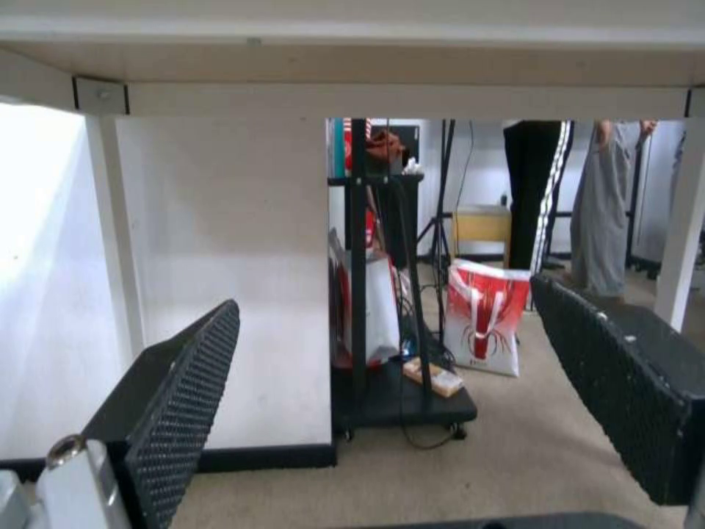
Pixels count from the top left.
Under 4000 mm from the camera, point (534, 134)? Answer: yes
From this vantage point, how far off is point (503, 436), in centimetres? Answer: 106.3 cm
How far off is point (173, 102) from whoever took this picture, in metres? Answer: 0.681 m
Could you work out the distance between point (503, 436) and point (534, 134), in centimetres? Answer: 121.9 cm
